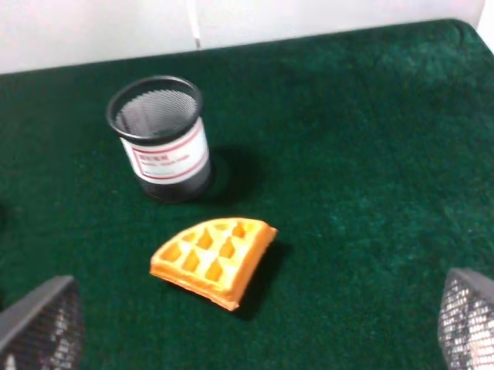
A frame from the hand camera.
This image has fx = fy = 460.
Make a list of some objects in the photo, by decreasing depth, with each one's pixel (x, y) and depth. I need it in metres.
1. black mesh pen holder: [157, 121]; 0.503 m
2. yellow waffle piece: [216, 260]; 0.398 m

